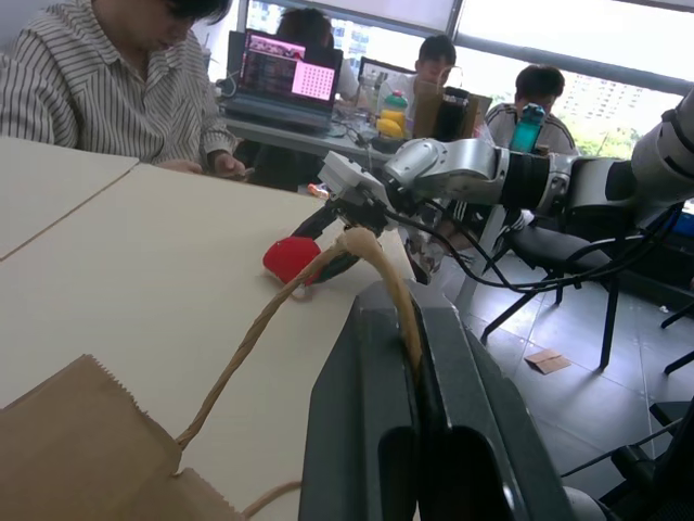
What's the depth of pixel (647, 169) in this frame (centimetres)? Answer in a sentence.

The z-distance from the camera to pixel (647, 169) is 35.7 cm.

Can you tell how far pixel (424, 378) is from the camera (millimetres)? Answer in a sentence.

Relative to the camera, pixel (424, 378) sits at a depth of 63 mm.

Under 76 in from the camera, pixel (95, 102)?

Yes

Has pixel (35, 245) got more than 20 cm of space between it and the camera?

Yes

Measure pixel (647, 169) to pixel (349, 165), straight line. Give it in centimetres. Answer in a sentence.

Pixel (647, 169) and pixel (349, 165) sit about 26.9 cm from each other.

